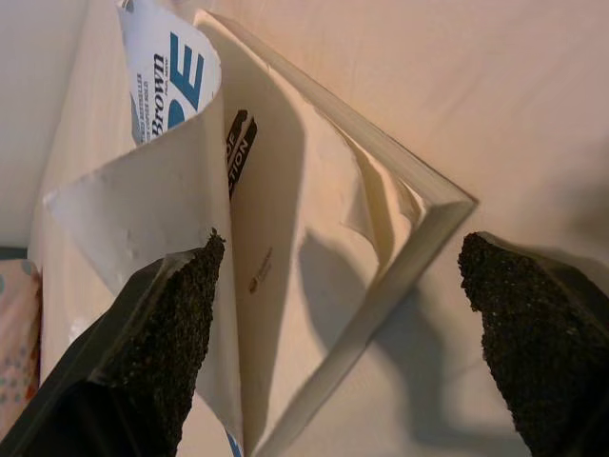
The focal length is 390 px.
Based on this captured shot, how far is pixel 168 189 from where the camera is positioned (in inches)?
4.15

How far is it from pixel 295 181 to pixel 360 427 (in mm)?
86

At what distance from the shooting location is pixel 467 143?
10.1cm

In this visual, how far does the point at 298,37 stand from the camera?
16.0 cm

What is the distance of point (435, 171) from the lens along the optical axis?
4.25 inches

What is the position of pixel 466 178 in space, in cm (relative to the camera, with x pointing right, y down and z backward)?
(4.2, -1.2, -10.1)

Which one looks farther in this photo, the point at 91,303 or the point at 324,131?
the point at 91,303

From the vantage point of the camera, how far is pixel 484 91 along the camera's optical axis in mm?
97

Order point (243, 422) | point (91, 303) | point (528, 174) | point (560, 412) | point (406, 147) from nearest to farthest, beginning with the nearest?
point (560, 412) < point (528, 174) < point (406, 147) < point (243, 422) < point (91, 303)

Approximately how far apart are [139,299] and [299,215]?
62mm

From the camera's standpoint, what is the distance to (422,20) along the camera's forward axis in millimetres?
111

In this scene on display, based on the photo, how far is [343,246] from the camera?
0.10 m

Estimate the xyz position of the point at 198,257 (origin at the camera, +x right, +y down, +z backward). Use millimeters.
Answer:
(-24, 8, -89)

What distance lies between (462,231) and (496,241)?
0.01 m

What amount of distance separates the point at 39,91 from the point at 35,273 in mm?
403

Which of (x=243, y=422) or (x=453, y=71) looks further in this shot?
(x=243, y=422)

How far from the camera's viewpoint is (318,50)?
5.90 inches

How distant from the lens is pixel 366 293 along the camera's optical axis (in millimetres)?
97

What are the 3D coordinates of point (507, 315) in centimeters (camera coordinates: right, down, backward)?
(4.2, 1.9, -8.1)

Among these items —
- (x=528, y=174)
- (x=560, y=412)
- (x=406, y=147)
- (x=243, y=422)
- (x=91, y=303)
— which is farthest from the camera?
(x=91, y=303)

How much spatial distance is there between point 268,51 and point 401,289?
112mm

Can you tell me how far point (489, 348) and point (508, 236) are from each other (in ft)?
0.09

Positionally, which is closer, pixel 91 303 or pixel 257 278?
pixel 257 278
